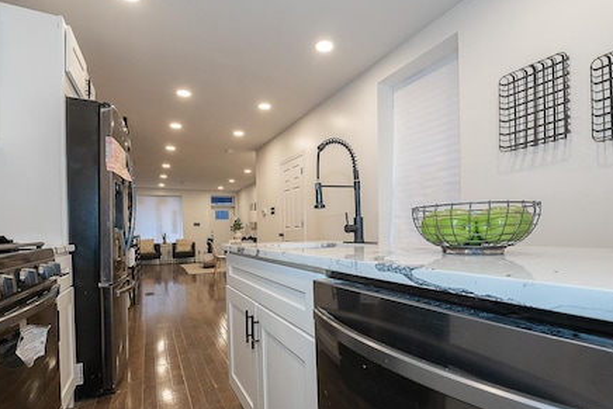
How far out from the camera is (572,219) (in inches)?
64.6

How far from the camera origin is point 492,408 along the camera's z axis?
16.3 inches

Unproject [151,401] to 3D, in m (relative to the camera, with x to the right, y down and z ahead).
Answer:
(-0.89, 1.14, 1.88)

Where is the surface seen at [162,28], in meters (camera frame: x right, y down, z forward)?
(-1.01, -1.21, 2.58)

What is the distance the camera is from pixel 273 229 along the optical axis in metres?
5.43

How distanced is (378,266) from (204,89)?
3.43 meters

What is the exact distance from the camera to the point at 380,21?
257cm

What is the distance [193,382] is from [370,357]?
1938 millimetres

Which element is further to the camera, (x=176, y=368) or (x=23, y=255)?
(x=176, y=368)

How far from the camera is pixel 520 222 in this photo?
83cm

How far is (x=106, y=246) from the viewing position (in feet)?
6.39

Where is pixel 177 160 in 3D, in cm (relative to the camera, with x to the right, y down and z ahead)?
(-254, -82, 700)

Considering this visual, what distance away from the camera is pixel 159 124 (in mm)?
4678

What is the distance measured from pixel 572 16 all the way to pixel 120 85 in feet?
11.5

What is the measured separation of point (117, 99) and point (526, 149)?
3.78m

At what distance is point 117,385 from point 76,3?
2.39 meters

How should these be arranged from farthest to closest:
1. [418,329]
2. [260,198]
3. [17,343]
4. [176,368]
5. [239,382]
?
[260,198]
[176,368]
[239,382]
[17,343]
[418,329]

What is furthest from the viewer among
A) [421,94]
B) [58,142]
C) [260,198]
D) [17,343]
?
[260,198]

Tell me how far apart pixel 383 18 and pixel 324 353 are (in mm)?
2419

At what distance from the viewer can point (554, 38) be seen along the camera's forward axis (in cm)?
181

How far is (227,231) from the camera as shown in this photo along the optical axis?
1228cm

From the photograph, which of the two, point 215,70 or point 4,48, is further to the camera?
point 215,70
